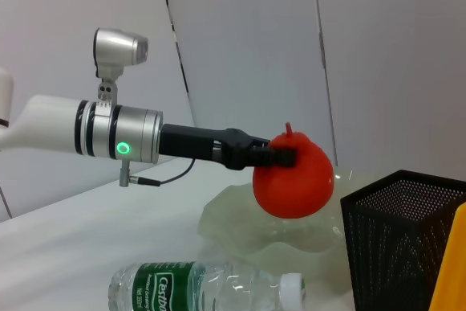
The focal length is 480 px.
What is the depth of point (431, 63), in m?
0.532
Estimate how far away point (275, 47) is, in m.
0.732
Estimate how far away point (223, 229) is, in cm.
56.5
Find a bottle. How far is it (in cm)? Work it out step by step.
Pixel: (220, 295)
Edge pixels: (108, 296), (304, 294)
Size in pixels = √((304 - 108)² + (296 - 294)²) = 196 px
Physical size ≈ 17.9 cm
Depth = focal length · physical size / size in pixels = 480 · 17.9 / 196 = 43.8 cm
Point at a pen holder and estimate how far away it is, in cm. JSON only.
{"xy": [399, 217], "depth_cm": 33.9}
